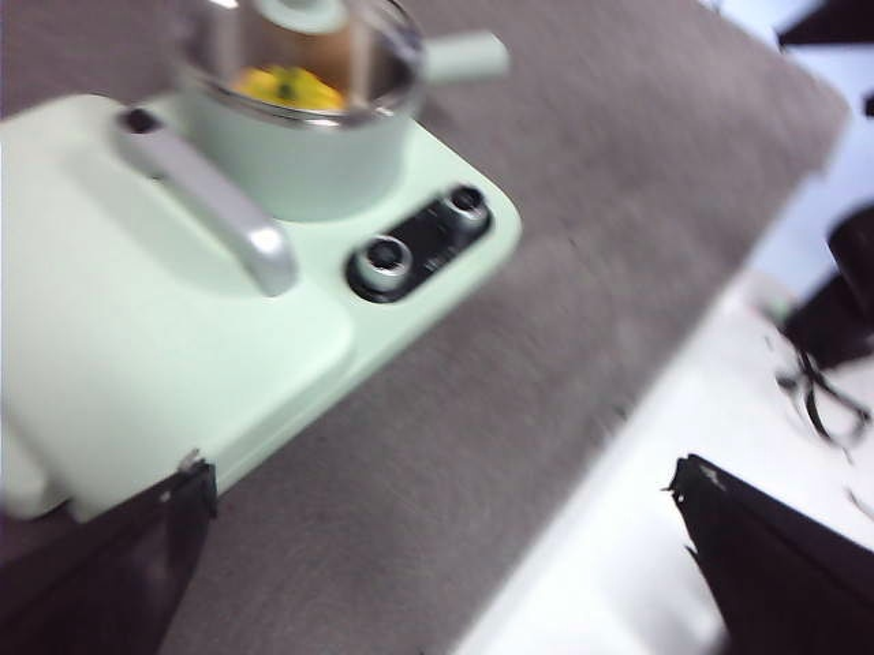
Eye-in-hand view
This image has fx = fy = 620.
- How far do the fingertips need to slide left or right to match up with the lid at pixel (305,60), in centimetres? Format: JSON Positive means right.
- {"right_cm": -9.0}
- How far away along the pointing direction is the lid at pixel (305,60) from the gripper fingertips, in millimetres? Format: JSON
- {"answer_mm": 321}
